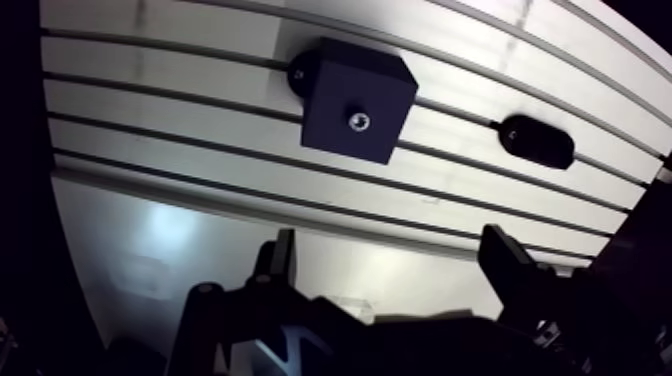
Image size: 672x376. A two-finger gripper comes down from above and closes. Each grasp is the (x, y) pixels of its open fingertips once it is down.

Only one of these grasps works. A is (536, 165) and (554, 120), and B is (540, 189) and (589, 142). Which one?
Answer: A

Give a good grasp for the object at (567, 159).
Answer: [[514, 169], [563, 114]]

